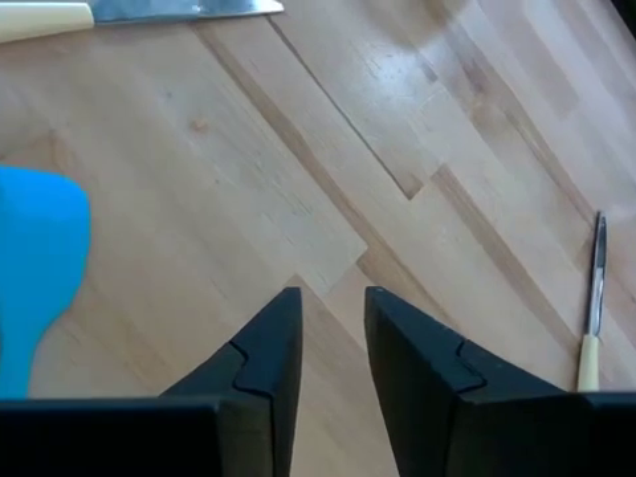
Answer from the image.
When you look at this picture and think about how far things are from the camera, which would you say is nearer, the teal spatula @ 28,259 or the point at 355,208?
the teal spatula @ 28,259
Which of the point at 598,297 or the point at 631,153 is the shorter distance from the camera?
the point at 598,297
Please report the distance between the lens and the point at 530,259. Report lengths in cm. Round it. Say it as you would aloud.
thirty-one centimetres
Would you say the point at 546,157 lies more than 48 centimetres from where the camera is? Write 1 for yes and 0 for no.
0
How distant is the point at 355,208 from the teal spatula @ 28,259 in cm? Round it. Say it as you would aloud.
sixteen centimetres
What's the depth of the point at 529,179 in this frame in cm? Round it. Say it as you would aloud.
thirty-two centimetres
